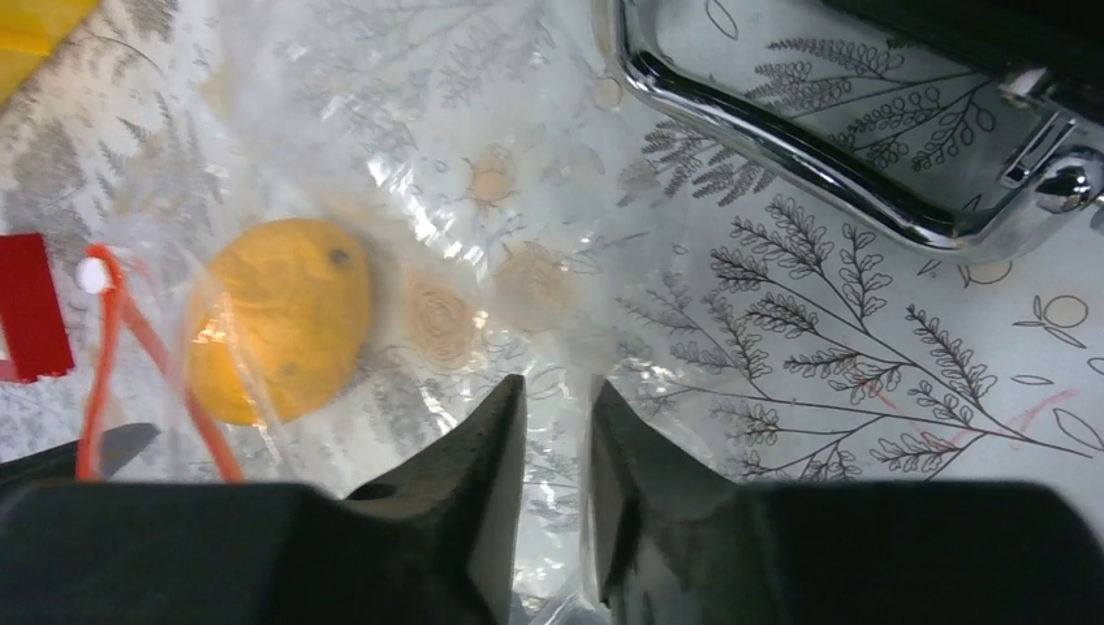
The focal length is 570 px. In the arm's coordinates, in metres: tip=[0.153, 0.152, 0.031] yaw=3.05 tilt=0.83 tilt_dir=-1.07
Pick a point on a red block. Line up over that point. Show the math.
Red block: pixel (39, 354)
Where the gripper would land: (606, 359)
Offset right in the image ≈ -0.421 m
Offset up in the image ≈ -0.054 m
Image right, in the arm's axes = (cos(yaw), sin(yaw)) = (cos(3.05), sin(3.05)) = (-0.996, 0.091)
Image up, in the arm's axes = (-sin(yaw), cos(yaw)) = (-0.091, -0.996)
Move = offset right · image right + offset up · image up = -0.421 · (-0.996, 0.091) + (-0.054) · (-0.091, -0.996) = (0.424, 0.015) m
New position = tip + move = (0.153, 0.152) + (0.424, 0.015) = (0.577, 0.167) m
Distance to move = √(0.424² + 0.015²) = 0.424 m
Lined up before moving (within 0.02 m)? 0.424 ≥ 0.02, so no
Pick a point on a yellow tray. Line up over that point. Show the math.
Yellow tray: pixel (29, 44)
Where the gripper would land: (606, 359)
Offset right in the image ≈ -0.333 m
Offset up in the image ≈ 0.130 m
Image right, in the arm's axes = (cos(yaw), sin(yaw)) = (cos(3.05), sin(3.05)) = (-0.996, 0.091)
Image up, in the arm's axes = (-sin(yaw), cos(yaw)) = (-0.091, -0.996)
Move = offset right · image right + offset up · image up = -0.333 · (-0.996, 0.091) + 0.130 · (-0.091, -0.996) = (0.320, -0.160) m
New position = tip + move = (0.153, 0.152) + (0.320, -0.160) = (0.473, -0.008) m
Distance to move = √(0.320² + (-0.160)²) = 0.358 m
Lined up before moving (within 0.02 m)? 0.358 ≥ 0.02, so no
